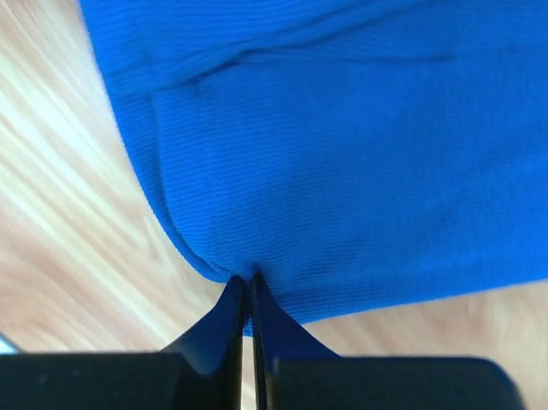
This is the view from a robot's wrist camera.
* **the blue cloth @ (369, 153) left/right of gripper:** right
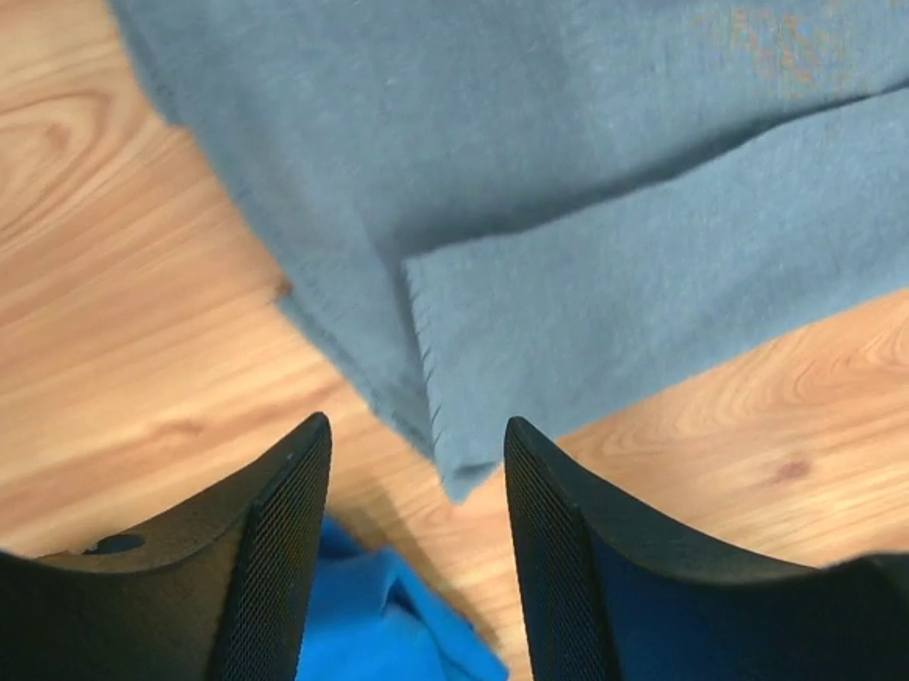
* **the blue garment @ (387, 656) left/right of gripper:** left
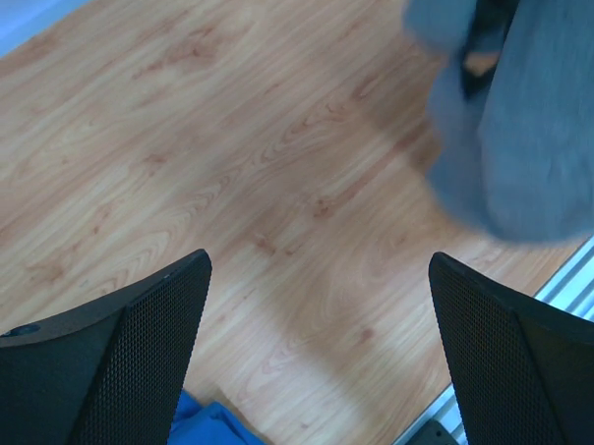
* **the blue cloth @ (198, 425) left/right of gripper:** left
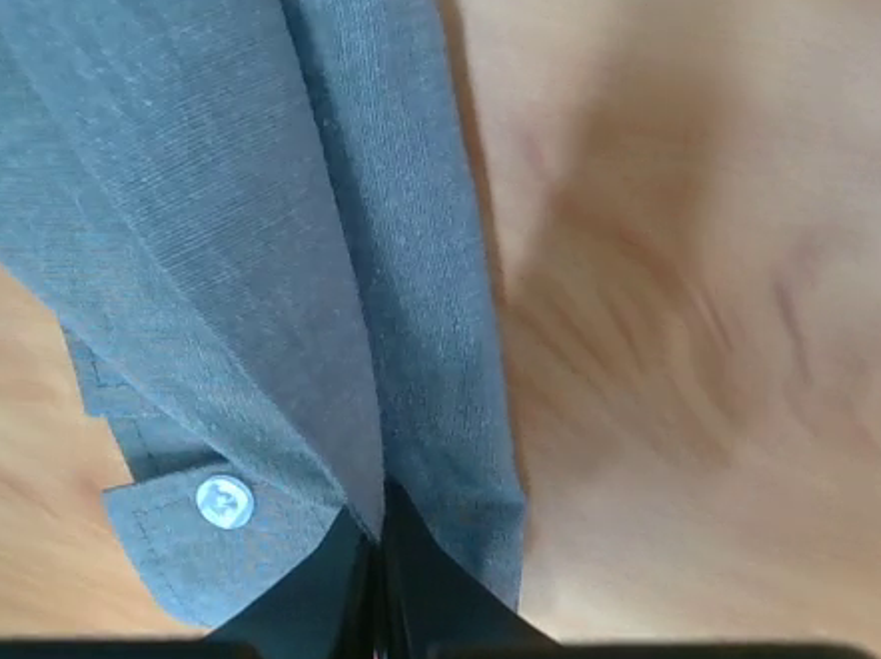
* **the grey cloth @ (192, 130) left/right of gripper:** left
